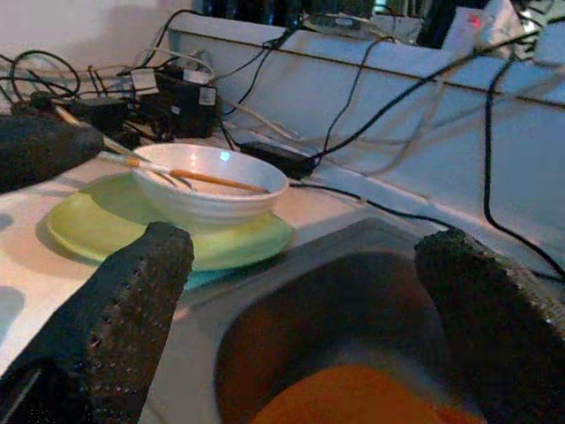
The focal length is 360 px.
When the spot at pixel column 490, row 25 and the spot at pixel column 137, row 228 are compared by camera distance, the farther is the spot at pixel column 490, row 25.
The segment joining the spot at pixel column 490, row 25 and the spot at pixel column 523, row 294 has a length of 468 millimetres.
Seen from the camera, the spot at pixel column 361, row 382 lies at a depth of 384 millimetres.
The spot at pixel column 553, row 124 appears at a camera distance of 389 millimetres.
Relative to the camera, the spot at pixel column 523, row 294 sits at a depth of 67 millimetres.
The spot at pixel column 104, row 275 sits 69 millimetres from the camera.
